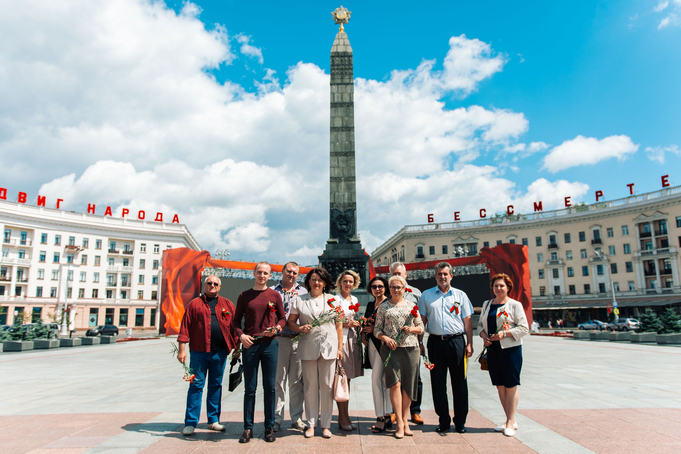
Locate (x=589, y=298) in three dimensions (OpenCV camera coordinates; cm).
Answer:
(2638, 754, 4297)

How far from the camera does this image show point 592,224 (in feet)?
145

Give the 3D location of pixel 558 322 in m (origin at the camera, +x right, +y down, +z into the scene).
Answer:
(22.35, 9.80, 41.56)

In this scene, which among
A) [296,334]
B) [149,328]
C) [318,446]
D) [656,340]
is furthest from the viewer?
[149,328]

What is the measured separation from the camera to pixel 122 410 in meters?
5.21

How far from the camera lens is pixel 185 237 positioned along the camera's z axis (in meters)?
52.7

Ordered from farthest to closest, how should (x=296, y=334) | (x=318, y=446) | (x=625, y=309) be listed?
1. (x=625, y=309)
2. (x=296, y=334)
3. (x=318, y=446)

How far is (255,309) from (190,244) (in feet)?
184

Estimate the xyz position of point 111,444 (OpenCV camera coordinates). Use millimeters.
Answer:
(-2146, 2036, 3801)

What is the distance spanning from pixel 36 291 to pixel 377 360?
50964 mm

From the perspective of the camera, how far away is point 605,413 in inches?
193

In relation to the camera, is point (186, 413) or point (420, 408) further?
point (420, 408)

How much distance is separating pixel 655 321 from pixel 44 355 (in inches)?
975

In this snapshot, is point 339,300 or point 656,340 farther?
point 656,340

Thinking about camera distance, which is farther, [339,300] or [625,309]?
[625,309]

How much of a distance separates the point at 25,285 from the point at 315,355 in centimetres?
5073

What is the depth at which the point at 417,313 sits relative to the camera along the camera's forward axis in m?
4.16

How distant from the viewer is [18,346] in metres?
14.8

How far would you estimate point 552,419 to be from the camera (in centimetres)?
465

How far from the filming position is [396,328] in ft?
13.7

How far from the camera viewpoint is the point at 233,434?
416cm

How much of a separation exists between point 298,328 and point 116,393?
4.11m

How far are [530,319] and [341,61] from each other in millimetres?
19165
